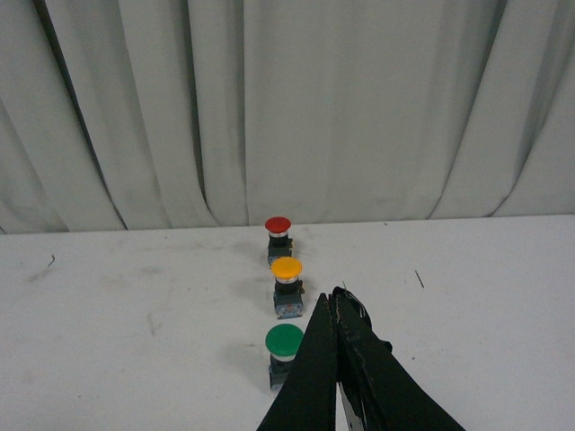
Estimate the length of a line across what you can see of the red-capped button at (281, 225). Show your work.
True size ≈ 3.6 cm
Edge pixels: (265, 225), (290, 225)
Apparent size = 290 − 265 = 25 px
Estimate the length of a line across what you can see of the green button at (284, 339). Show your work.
True size ≈ 3.1 cm
Edge pixels: (284, 324), (284, 356)
Apparent size = 356 − 324 = 32 px
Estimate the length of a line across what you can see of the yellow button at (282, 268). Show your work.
True size ≈ 3.6 cm
Edge pixels: (271, 268), (301, 268)
Apparent size = 301 − 271 = 30 px
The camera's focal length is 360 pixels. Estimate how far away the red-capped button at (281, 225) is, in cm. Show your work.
Depth = focal length × true size ÷ apparent size = 360 × 3.6 ÷ 25 = 51.8 cm
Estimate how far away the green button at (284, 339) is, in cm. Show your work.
Depth = focal length × true size ÷ apparent size = 360 × 3.1 ÷ 32 = 34.9 cm
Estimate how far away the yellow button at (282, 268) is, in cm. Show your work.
Depth = focal length × true size ÷ apparent size = 360 × 3.6 ÷ 30 = 43.2 cm
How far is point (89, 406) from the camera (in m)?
0.37
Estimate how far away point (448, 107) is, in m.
0.53
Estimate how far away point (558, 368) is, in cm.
38.9
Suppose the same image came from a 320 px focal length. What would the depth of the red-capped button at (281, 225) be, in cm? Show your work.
Depth = focal length × true size ÷ apparent size = 320 × 3.6 ÷ 25 = 46.1 cm
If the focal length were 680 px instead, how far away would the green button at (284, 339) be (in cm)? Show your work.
Depth = focal length × true size ÷ apparent size = 680 × 3.1 ÷ 32 = 65.9 cm
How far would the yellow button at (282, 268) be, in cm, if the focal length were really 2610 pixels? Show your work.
Depth = focal length × true size ÷ apparent size = 2610 × 3.6 ÷ 30 = 313.2 cm
